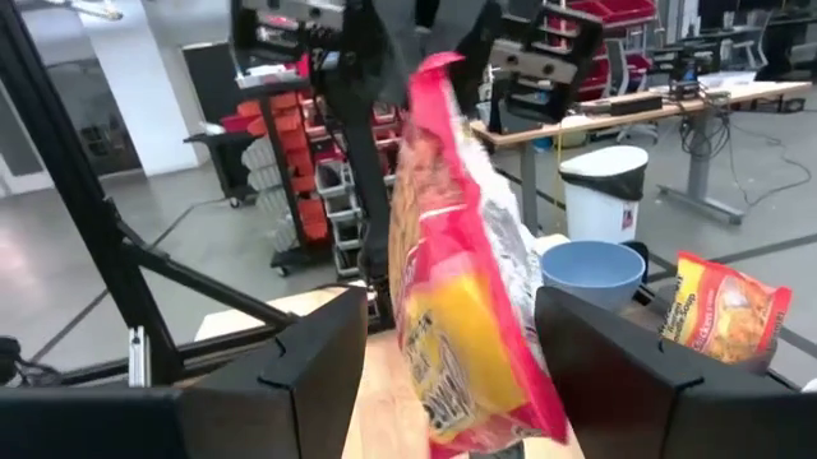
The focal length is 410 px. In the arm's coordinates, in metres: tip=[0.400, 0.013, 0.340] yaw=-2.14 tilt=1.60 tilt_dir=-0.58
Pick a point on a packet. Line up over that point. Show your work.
Packet: at (458, 306)
Going straight down, the gripper lands at: (450, 302)
Gap right in the picture ≈ 0.002 m
Gap up in the picture ≈ -0.011 m
Picture right, in the arm's axes = (cos(yaw), sin(yaw)) = (cos(-2.14), sin(-2.14)) = (-0.539, -0.842)
Picture up, in the arm's axes = (-sin(yaw), cos(yaw)) = (0.842, -0.539)
Move = gap right × picture right + gap up × picture up = 0.002 × (-0.539, -0.842) + (-0.011) × (0.842, -0.539) = (-0.010, 0.004) m
New position = tip + move = (0.400, 0.013) + (-0.010, 0.004) = (0.390, 0.017) m
Length of the move = √((-0.010)² + 0.004²) = 0.011 m
Lined up before the move (within 0.02 m)? 0.011 < 0.02, so yes
